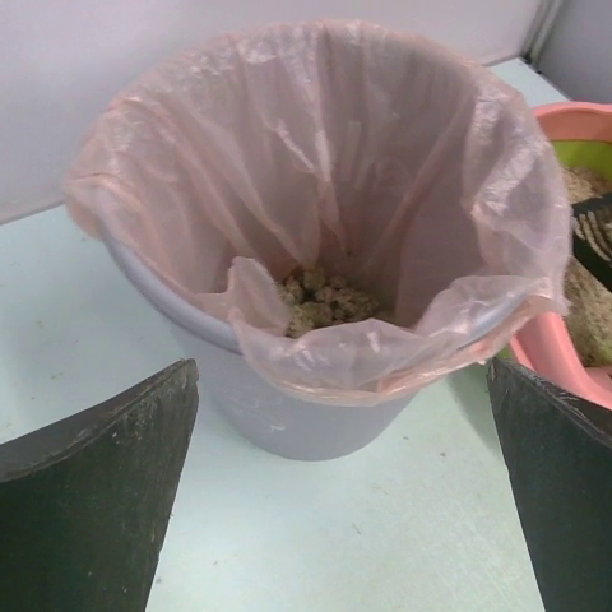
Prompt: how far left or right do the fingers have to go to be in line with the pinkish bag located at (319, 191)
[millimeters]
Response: Roughly 20 millimeters left for the pinkish bag located at (319, 191).

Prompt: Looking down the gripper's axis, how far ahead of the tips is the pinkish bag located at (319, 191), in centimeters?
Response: Looks like 23.9 centimeters.

